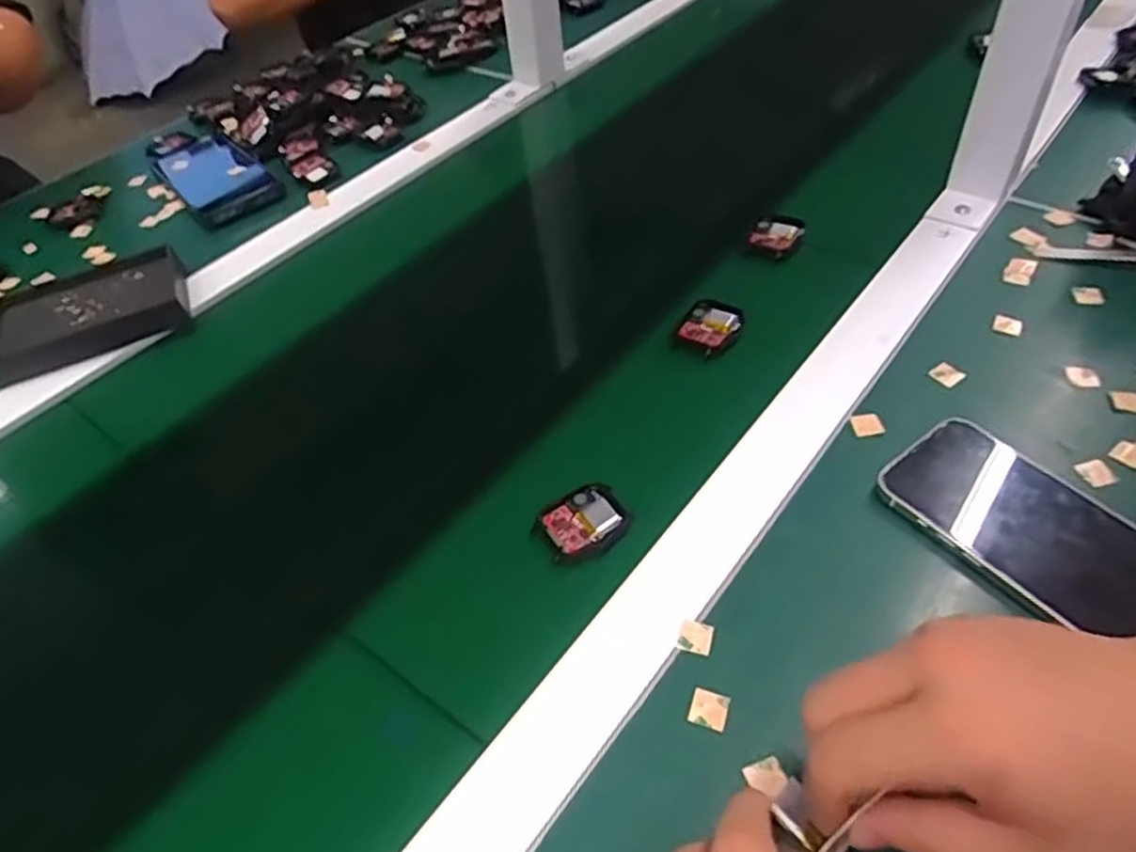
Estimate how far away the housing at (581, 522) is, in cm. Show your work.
Endpoints: (556, 560), (624, 507)
Real size ≈ 4.6 cm
Size in pixels = √((624 − 556)² + (560 − 507)²) = 86 px
Focal length ≈ 740 px
Distance = focal length × real size / size in pixels = 740 × 4.6 / 86 = 39.6 cm
